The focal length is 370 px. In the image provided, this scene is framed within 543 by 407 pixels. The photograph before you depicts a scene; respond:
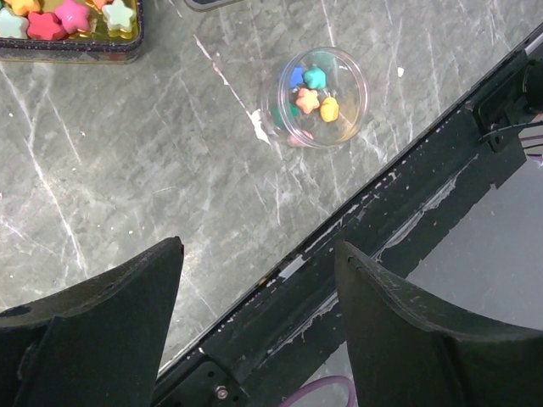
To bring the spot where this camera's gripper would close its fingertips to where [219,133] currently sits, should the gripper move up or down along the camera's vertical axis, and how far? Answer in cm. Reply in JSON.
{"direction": "up", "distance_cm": 8.2}

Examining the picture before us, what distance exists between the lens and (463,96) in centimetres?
43.9

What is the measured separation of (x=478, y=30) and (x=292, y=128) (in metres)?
0.28

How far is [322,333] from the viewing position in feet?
1.30

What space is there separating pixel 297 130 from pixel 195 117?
3.66 inches

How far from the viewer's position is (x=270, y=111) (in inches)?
13.81

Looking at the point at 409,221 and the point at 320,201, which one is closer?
the point at 320,201

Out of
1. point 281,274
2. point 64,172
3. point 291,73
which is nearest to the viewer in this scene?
point 64,172

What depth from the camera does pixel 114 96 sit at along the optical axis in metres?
0.30

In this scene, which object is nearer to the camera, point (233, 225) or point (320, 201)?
point (233, 225)

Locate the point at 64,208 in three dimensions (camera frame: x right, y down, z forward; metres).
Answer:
(-0.168, 0.004, 0.296)

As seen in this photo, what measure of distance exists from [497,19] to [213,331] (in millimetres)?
492

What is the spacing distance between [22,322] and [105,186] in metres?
0.26

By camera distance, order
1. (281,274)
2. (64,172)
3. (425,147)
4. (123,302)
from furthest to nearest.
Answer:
1. (425,147)
2. (281,274)
3. (64,172)
4. (123,302)

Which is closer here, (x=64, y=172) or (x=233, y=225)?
(x=64, y=172)

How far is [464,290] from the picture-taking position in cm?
47.2

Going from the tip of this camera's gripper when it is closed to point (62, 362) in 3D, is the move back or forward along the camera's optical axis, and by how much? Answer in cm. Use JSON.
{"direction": "back", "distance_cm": 8.4}

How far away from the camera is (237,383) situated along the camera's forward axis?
1.202 ft

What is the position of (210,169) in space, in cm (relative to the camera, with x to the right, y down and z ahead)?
(-5.5, -3.1, 33.6)

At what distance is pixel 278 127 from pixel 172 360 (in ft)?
0.80

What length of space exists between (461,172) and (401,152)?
0.09m

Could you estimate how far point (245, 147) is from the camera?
0.35 meters

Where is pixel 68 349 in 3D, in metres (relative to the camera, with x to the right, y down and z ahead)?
(-0.038, 0.027, 0.067)

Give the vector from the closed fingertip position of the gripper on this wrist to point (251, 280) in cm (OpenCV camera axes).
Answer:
(-1.4, 5.8, 21.6)

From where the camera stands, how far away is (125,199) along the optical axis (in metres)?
0.31

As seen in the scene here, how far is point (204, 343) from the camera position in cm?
35.3

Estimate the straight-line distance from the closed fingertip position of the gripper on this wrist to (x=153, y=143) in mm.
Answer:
205
